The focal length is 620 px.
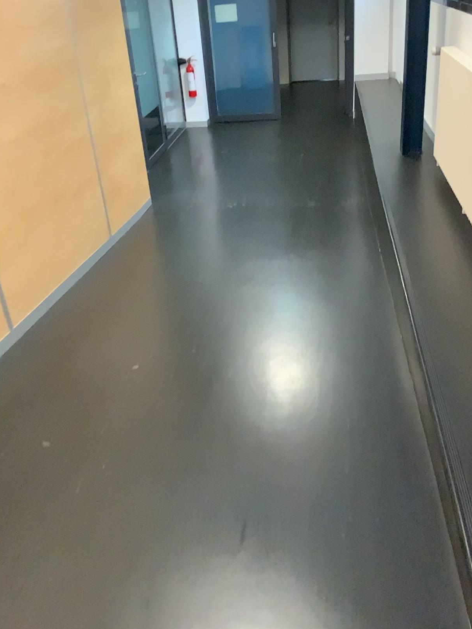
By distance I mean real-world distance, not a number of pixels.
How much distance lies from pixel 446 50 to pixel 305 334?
2138mm

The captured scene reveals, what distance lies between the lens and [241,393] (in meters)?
2.74

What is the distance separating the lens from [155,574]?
1867mm

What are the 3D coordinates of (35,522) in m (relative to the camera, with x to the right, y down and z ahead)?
(-0.66, 0.69, 2.11)

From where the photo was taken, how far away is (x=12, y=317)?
336 centimetres

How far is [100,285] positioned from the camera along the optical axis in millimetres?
4062

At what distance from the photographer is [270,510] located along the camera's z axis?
2071mm

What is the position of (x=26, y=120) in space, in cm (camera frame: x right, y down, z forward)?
(-116, -108, 344)

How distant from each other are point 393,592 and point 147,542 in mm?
752

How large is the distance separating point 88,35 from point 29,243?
5.61 feet

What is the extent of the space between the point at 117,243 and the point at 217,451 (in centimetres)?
275

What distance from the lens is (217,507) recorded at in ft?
6.90

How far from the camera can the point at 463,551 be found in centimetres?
177

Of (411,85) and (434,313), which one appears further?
(411,85)

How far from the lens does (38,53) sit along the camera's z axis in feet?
11.8

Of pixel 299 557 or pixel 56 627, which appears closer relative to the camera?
pixel 56 627

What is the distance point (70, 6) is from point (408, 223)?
2638mm

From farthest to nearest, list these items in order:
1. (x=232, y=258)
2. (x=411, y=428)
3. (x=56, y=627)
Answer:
(x=232, y=258) → (x=411, y=428) → (x=56, y=627)

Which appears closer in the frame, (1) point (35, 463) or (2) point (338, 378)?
(1) point (35, 463)

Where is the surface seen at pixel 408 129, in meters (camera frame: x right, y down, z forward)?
(1.33, -1.43, 4.72)

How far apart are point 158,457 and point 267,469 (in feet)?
1.38

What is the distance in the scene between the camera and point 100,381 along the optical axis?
9.63 feet

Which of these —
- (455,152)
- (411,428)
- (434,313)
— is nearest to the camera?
(411,428)
